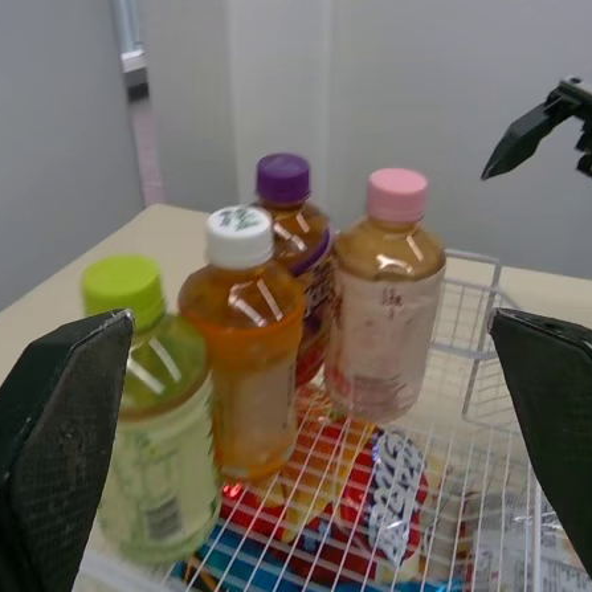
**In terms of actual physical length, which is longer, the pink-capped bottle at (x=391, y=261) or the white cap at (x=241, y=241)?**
The pink-capped bottle

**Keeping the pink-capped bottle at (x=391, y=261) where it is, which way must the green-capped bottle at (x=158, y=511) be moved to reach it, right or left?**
Right

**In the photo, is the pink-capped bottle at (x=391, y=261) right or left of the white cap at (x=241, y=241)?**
Right

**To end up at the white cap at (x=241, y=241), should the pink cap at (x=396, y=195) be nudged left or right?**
Left

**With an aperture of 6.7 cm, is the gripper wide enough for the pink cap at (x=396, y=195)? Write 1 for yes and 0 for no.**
1

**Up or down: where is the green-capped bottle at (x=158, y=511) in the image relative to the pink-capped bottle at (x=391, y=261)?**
Down

